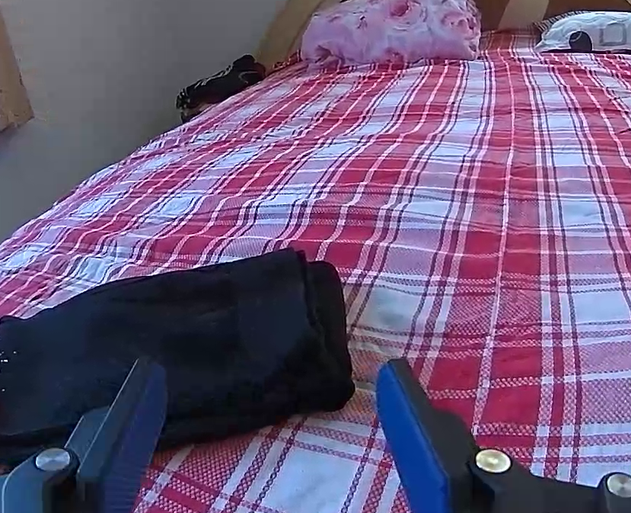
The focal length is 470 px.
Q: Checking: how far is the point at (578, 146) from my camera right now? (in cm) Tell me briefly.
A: The range from the camera to the point at (578, 146) is 55 centimetres.
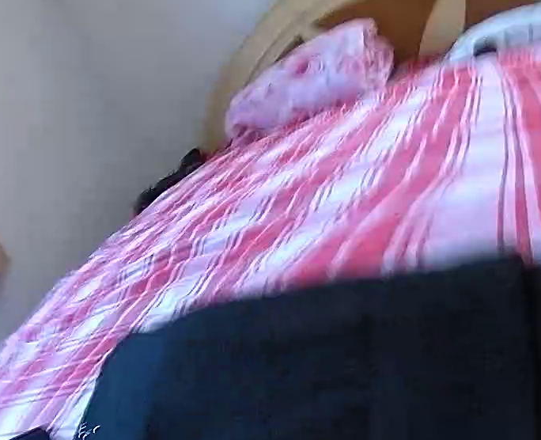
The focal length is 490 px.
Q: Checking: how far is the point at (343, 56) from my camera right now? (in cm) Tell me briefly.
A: The range from the camera to the point at (343, 56) is 144 centimetres.
